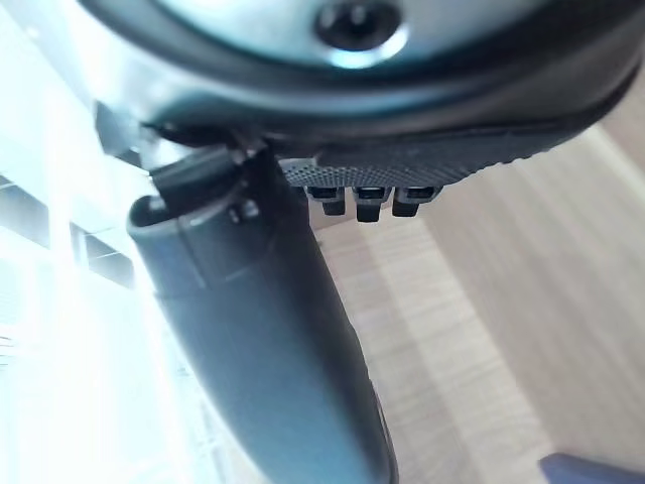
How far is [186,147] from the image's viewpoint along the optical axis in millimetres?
50

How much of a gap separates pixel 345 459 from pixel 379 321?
0.428 meters

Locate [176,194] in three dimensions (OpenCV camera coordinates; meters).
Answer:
(-0.026, -0.009, 0.053)

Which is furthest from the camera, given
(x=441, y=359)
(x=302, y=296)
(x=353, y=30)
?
(x=441, y=359)

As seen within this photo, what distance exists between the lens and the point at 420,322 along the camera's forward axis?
0.487m

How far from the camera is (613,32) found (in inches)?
1.61

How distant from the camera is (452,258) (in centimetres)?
50.6

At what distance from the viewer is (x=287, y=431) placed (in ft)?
0.217

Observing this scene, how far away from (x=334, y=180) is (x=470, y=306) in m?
0.494

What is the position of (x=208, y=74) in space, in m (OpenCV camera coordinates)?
(-0.017, -0.024, 0.042)

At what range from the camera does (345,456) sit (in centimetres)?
7.0

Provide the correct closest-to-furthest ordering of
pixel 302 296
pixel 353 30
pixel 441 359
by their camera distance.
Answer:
pixel 353 30, pixel 302 296, pixel 441 359

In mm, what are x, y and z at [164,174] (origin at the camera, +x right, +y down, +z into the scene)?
(-28, -12, 52)

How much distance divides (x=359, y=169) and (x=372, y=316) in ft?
1.478

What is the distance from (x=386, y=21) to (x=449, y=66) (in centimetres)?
1.1

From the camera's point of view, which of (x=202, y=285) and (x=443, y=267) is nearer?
(x=202, y=285)

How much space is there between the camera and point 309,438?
6.7 centimetres

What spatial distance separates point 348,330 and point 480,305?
18.37 inches

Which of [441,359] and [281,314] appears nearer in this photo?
[281,314]

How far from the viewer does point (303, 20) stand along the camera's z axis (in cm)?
3.8

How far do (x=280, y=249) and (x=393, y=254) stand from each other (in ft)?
1.612

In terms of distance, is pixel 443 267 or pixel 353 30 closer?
pixel 353 30

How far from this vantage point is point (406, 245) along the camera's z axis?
1.771ft
